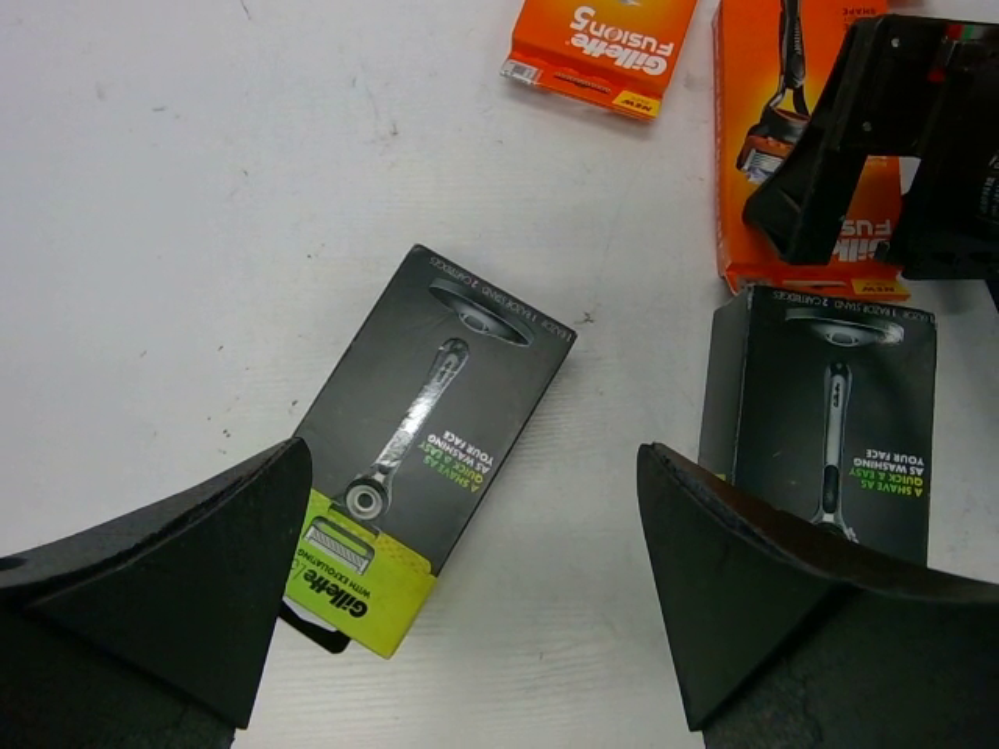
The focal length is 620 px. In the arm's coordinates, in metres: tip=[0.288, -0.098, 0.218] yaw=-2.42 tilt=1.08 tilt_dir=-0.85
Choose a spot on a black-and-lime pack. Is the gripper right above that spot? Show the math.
Black-and-lime pack: pixel (422, 412)
Where the gripper would land: (488, 477)
Error right in the picture ≈ -0.032 m
Error up in the picture ≈ 0.031 m
Picture right, in the arm's axes = (cos(yaw), sin(yaw)) = (cos(-2.42), sin(-2.42)) = (-0.751, -0.661)
Picture up, in the arm's axes = (-sin(yaw), cos(yaw)) = (0.661, -0.751)
Move = error right × picture right + error up × picture up = -0.032 × (-0.751, -0.661) + 0.031 × (0.661, -0.751) = (0.045, -0.002) m
Goal = tip + move = (0.288, -0.098) + (0.045, -0.002) = (0.333, -0.100) m
Distance to move = √(0.045² + (-0.002)²) = 0.045 m
Lined up (within 0.02 m)? 0.045 ≥ 0.02, so no
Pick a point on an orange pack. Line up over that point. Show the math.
Orange pack: pixel (604, 53)
Where the gripper would land: (488, 477)
Error right in the picture ≈ 0.065 m
Error up in the picture ≈ 0.251 m
Picture right, in the arm's axes = (cos(yaw), sin(yaw)) = (cos(-2.42), sin(-2.42)) = (-0.751, -0.661)
Picture up, in the arm's axes = (-sin(yaw), cos(yaw)) = (0.661, -0.751)
Move = error right × picture right + error up × picture up = 0.065 × (-0.751, -0.661) + 0.251 × (0.661, -0.751) = (0.117, -0.231) m
Goal = tip + move = (0.288, -0.098) + (0.117, -0.231) = (0.405, -0.329) m
Distance to move = √(0.117² + (-0.231)²) = 0.259 m
Already lined up (within 0.02 m)? 0.259 ≥ 0.02, so no
